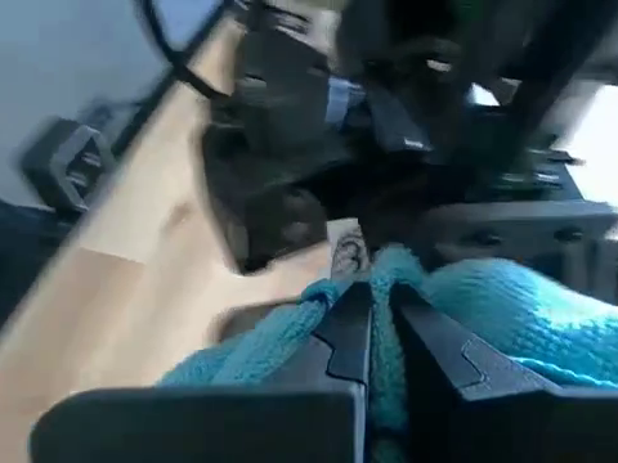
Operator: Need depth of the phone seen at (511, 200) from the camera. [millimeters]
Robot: no phone visible
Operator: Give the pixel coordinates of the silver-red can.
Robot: no silver-red can in this image
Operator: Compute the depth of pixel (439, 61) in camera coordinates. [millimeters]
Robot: 116 mm
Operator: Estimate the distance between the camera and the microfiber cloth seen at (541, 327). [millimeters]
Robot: 86 mm
